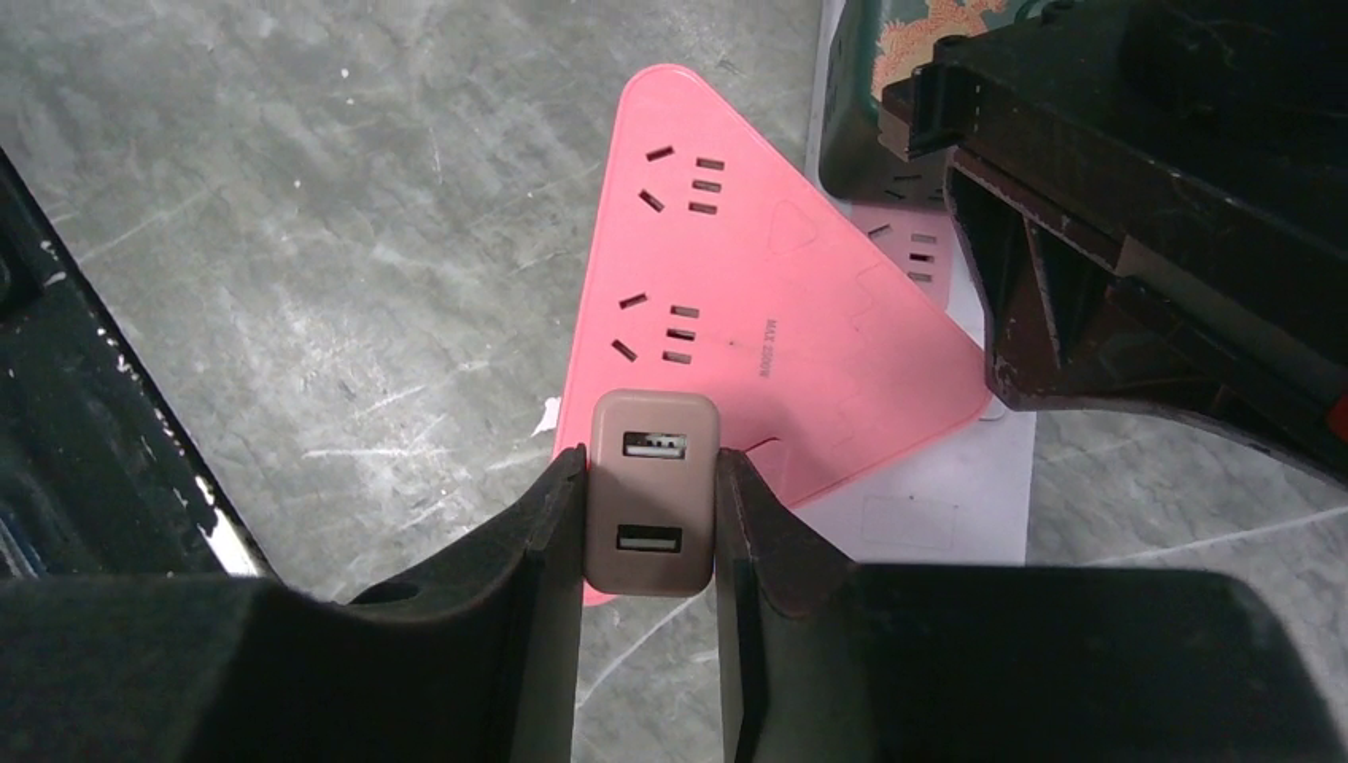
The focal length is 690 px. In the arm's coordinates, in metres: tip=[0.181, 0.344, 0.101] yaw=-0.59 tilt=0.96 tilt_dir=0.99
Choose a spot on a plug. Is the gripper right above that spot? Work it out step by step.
Plug: pixel (657, 428)
Spot straight below the gripper: (659, 464)
Error right in the image ≈ 0.001 m
Error up in the image ≈ 0.008 m
Image right, in the arm's axes = (cos(yaw), sin(yaw)) = (cos(-0.59), sin(-0.59)) = (0.831, -0.556)
Image up, in the arm's axes = (-sin(yaw), cos(yaw)) = (0.556, 0.831)
Move = error right · image right + error up · image up = 0.001 · (0.831, -0.556) + 0.008 · (0.556, 0.831) = (0.005, 0.006) m
Target = tip + move = (0.181, 0.344) + (0.005, 0.006) = (0.186, 0.350) m
Length of the move = √(0.005² + 0.006²) = 0.008 m
Lined up (within 0.02 m)? 0.008 < 0.02, so yes
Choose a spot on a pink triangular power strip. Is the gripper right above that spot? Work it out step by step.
Pink triangular power strip: pixel (751, 309)
Spot straight below the gripper: (659, 464)
Error right in the image ≈ 0.022 m
Error up in the image ≈ 0.040 m
Image right, in the arm's axes = (cos(yaw), sin(yaw)) = (cos(-0.59), sin(-0.59)) = (0.831, -0.556)
Image up, in the arm's axes = (-sin(yaw), cos(yaw)) = (0.556, 0.831)
Move = error right · image right + error up · image up = 0.022 · (0.831, -0.556) + 0.040 · (0.556, 0.831) = (0.041, 0.021) m
Target = tip + move = (0.181, 0.344) + (0.041, 0.021) = (0.222, 0.365) m
Length of the move = √(0.041² + 0.021²) = 0.046 m
Lined up (within 0.02 m)? 0.046 ≥ 0.02, so no
